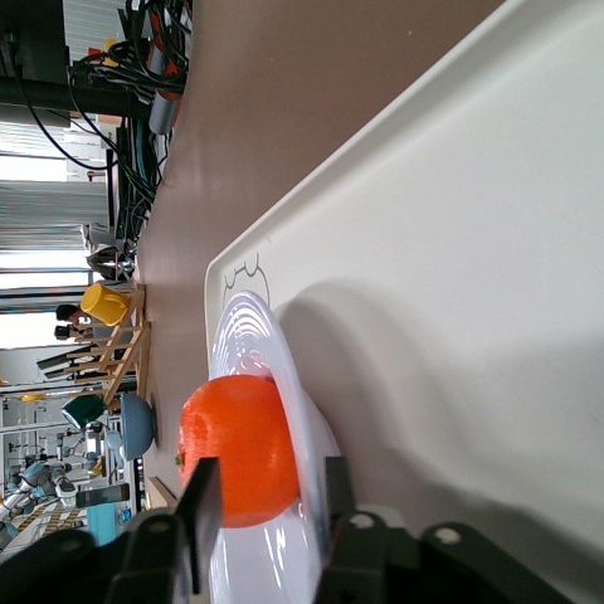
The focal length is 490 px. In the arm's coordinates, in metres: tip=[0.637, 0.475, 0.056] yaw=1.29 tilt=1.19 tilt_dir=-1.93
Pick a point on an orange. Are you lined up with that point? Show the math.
Orange: at (232, 418)
Spot straight below the gripper: (395, 459)
Gap right in the picture ≈ -0.048 m
Gap up in the picture ≈ 0.009 m
Picture right, in the arm's axes = (cos(yaw), sin(yaw)) = (cos(1.29), sin(1.29)) = (0.277, 0.961)
Picture up, in the arm's axes = (-sin(yaw), cos(yaw)) = (-0.961, 0.277)
Move = gap right * picture right + gap up * picture up = -0.048 * (0.277, 0.961) + 0.009 * (-0.961, 0.277) = (-0.022, -0.044) m
New position = tip + move = (0.637, 0.475) + (-0.022, -0.044) = (0.615, 0.431) m
Distance to move = sqrt((-0.022)^2 + (-0.044)^2) = 0.049 m
Lined up (within 0.02 m)? 0.049 >= 0.02, so no
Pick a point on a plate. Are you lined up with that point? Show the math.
Plate: at (271, 560)
Spot straight below the gripper: (395, 459)
Gap right in the picture ≈ -0.086 m
Gap up in the picture ≈ -0.080 m
Picture right, in the arm's axes = (cos(yaw), sin(yaw)) = (cos(1.29), sin(1.29)) = (0.277, 0.961)
Picture up, in the arm's axes = (-sin(yaw), cos(yaw)) = (-0.961, 0.277)
Move = gap right * picture right + gap up * picture up = -0.086 * (0.277, 0.961) + (-0.080) * (-0.961, 0.277) = (0.053, -0.105) m
New position = tip + move = (0.637, 0.475) + (0.053, -0.105) = (0.690, 0.370) m
Distance to move = sqrt(0.053^2 + (-0.105)^2) = 0.118 m
Lined up (within 0.02 m)? 0.118 >= 0.02, so no
